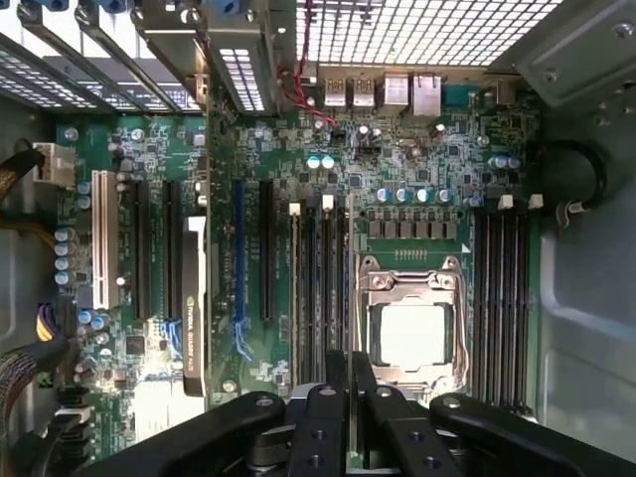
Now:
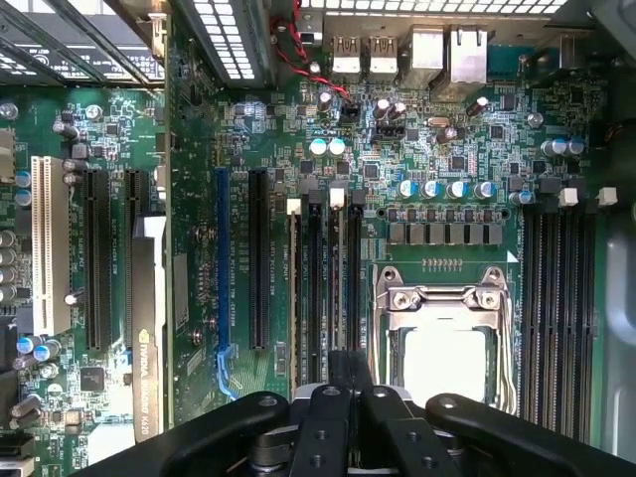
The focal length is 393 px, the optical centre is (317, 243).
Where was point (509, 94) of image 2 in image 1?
[463, 121]
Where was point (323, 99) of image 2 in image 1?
[317, 126]
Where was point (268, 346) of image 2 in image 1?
[274, 318]
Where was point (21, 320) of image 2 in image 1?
[81, 298]
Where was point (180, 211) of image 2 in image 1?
[214, 212]
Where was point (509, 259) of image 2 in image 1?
[463, 250]
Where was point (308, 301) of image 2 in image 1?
[306, 283]
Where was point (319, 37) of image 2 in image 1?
[314, 80]
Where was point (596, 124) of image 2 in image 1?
[531, 144]
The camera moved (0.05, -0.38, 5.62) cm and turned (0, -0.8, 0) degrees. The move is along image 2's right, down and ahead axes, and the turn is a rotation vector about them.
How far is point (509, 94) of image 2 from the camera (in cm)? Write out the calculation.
Match in image 1: (463, 121)
Lens distortion: small
Without the rotation = (463, 121) rotated by (0, 0.8, 0) degrees = (469, 120)
Shift in x = 469 - 509 = -40 px
Pixels from centre = 469 - 317 = 152 px
Depth = (focal length × move right - pixels from centre × move ahead) / shift = (393 × 0.05 - 152 × 5.62) / (-40) = (19.65 - 854.24) / (-40) = -834.59 / (-40) = 20.9 cm
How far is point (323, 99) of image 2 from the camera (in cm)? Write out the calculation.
Match in image 1: (317, 126)
Lens distortion: small
Without the rotation = (317, 126) rotated by (0, 0.8, 0) degrees = (322, 126)
Shift in y = 126 - 99 = 27 px
Pixels from centre = 126 - 243 = -117 px
Depth = (focal length × move down - pixels from centre × move ahead) / shift = (393 × (-0.38) - (-117) × 5.62) / 27 = (-149.34 - (-657.54)) / 27 = 508.2 / 27 = 18.8 cm
